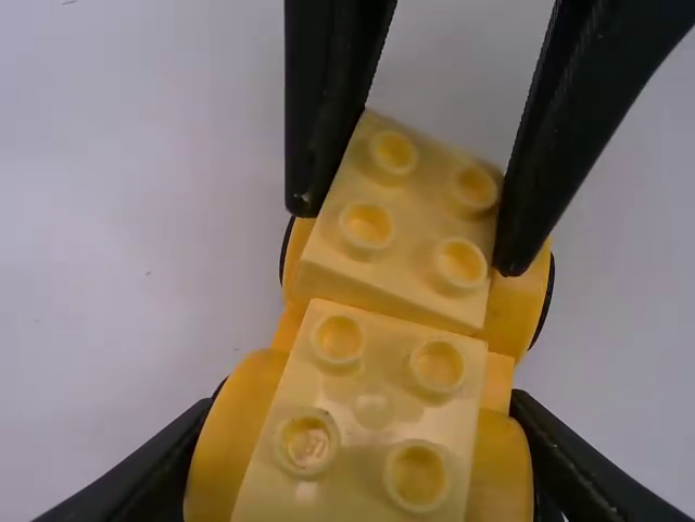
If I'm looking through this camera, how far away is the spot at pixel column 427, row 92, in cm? approx. 16.2 centimeters
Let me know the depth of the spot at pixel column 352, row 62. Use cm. approx. 6.7 centimeters
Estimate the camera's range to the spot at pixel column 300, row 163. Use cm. approx. 7.0 centimeters
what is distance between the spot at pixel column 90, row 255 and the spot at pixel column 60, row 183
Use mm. approx. 34 millimeters
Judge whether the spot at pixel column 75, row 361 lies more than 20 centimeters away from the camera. no
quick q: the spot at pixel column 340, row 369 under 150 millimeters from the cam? yes
